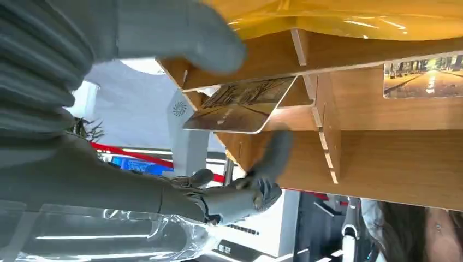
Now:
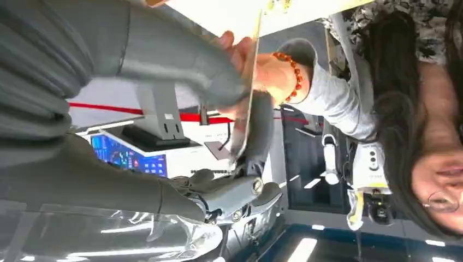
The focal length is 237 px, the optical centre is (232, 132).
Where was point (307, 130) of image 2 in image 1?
[326, 206]
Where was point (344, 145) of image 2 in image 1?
[367, 243]
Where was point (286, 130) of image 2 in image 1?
[303, 197]
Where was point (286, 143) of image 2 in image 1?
[300, 211]
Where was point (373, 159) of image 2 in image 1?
out of view
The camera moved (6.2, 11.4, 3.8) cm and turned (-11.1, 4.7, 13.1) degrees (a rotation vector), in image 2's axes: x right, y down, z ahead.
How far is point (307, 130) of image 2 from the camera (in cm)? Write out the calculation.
Match in image 1: (326, 206)
Lens distortion: small
With the camera's turn undone = (326, 206) rotated by (11.1, -4.7, -13.1) degrees = (310, 137)
Shift in y = 137 - 130 = 7 px, too small to triangulate
Depth by eye ≈ 343.9 cm
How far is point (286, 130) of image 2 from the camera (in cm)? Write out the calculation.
Match in image 1: (303, 197)
Lens distortion: small
With the camera's turn undone = (303, 197) rotated by (11.1, -4.7, -13.1) degrees = (288, 134)
Shift in y = 134 - 130 = 4 px, too small to triangulate
Depth by eye ≈ 633.0 cm
